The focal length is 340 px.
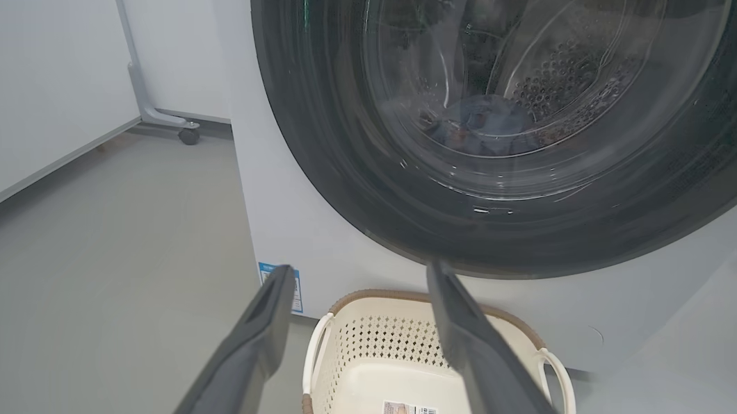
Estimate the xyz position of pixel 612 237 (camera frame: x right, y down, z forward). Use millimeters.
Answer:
(231, 29, 324)

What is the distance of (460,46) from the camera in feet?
1.019

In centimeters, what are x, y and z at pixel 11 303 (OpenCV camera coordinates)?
(-60.2, 16.3, 51.6)

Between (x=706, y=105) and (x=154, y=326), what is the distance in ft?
2.331

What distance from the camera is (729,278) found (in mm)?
737

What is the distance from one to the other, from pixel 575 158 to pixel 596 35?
0.111m

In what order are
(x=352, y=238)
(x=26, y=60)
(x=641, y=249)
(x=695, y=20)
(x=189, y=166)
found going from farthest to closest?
(x=189, y=166)
(x=26, y=60)
(x=352, y=238)
(x=641, y=249)
(x=695, y=20)

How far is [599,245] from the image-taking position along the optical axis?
1.079 ft

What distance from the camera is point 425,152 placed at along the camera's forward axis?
1.159ft

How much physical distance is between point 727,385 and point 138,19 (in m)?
1.401

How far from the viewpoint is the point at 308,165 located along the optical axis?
1.085ft

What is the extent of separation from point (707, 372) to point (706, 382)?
0.071 ft

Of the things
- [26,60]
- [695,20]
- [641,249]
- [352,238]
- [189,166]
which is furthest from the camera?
[189,166]

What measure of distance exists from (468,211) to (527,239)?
2.51 inches

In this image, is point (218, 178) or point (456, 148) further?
point (218, 178)

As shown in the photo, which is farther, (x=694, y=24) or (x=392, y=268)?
(x=392, y=268)

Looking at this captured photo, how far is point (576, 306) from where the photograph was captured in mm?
432

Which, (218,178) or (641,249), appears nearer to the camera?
(641,249)

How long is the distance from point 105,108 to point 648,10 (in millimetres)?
1038

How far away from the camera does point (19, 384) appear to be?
0.421 meters

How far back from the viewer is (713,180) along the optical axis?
10.96 inches

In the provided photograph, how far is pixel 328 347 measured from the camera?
1.347 feet

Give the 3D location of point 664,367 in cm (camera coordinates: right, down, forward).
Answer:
(48.5, 26.4, 54.7)
